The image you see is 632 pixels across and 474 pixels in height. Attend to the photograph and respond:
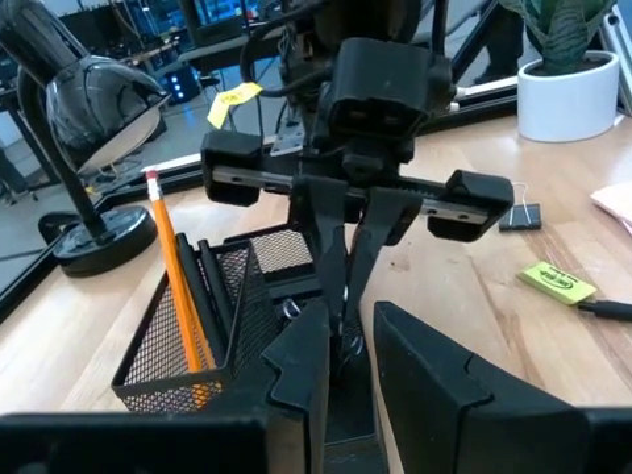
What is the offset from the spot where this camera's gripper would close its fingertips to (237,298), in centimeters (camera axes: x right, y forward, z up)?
(-5.1, 12.2, -1.3)

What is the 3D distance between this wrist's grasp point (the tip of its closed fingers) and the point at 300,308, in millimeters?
234

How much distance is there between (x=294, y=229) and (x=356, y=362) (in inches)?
3.84

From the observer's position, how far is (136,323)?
391mm

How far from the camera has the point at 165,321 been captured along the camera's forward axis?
224 millimetres

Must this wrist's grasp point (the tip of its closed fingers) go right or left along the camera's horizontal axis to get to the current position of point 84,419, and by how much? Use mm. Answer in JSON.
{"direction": "left", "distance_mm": 27}

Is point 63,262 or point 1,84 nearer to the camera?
point 63,262

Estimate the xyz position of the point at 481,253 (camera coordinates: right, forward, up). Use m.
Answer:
(0.135, 0.351, -0.014)

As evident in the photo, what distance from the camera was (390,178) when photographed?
250 mm

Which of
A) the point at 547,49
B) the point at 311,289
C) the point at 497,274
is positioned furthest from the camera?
the point at 547,49

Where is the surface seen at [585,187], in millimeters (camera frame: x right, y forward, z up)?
(245, 392, 45)

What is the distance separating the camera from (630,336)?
0.824 feet

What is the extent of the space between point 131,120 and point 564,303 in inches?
15.59

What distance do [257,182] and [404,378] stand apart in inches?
7.51

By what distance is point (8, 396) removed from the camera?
34.6 centimetres

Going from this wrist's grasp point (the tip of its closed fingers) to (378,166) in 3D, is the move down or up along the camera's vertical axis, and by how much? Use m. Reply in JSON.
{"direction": "up", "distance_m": 0.059}

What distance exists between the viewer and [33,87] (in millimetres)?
440

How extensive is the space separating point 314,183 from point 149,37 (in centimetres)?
521.9

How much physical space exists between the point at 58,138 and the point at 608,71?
0.56 metres

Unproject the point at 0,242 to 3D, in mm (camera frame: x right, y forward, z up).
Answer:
(-2450, 3223, -46)

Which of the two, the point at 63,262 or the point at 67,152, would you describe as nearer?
the point at 67,152

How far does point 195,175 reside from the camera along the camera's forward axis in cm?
66.1

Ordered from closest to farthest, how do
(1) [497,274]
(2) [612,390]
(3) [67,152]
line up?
1. (2) [612,390]
2. (1) [497,274]
3. (3) [67,152]

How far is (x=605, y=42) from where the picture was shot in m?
0.49

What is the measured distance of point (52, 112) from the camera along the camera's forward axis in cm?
40.5

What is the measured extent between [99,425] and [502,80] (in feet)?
2.38

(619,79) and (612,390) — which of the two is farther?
(619,79)
